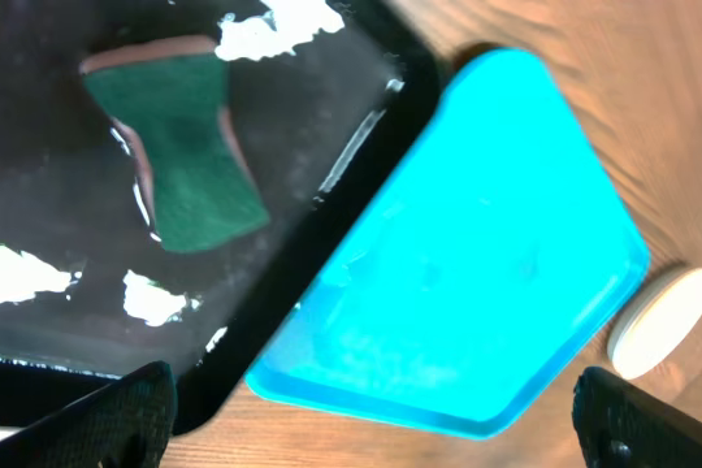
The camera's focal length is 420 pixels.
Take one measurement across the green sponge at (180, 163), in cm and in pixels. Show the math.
Real size ~ 9.0 cm
Endpoints: (151, 60), (204, 249)
Size in pixels = sqrt((204 - 151)**2 + (249 - 60)**2) = 196 px
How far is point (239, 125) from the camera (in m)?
0.219
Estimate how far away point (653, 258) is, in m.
0.534
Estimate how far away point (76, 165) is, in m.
0.193
